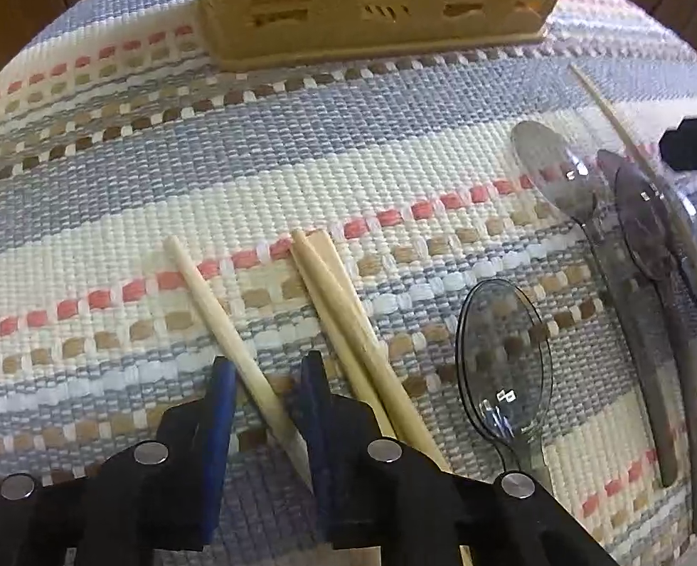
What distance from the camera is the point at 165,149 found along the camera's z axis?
0.15 meters

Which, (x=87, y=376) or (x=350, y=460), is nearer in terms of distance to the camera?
(x=350, y=460)

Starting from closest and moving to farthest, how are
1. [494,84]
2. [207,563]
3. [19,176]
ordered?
[207,563], [19,176], [494,84]

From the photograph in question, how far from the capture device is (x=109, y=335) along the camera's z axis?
0.410 ft

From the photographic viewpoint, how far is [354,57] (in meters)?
0.17

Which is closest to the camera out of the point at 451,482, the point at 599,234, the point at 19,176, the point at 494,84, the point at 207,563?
the point at 451,482

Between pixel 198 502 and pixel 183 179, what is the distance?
0.383 ft

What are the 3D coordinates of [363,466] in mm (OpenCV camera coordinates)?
(4, 34, 77)

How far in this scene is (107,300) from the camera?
0.422 ft

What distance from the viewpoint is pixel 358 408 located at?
9.4 cm

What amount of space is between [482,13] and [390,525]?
0.21 meters

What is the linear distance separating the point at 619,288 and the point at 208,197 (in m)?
0.17

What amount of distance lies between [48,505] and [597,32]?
34.3 centimetres

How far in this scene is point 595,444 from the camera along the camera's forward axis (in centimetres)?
13.6

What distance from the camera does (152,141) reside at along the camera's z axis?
0.493ft

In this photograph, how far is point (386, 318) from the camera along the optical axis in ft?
0.46

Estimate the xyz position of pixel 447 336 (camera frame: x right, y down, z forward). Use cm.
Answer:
(3.3, 1.8, 14.1)

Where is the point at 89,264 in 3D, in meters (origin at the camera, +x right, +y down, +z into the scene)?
(-0.088, -0.006, 0.131)

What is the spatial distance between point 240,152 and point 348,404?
103mm

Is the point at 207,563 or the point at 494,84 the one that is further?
the point at 494,84

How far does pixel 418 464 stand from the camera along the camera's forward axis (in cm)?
7.7

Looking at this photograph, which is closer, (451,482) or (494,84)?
(451,482)

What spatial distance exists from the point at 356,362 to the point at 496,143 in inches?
4.32
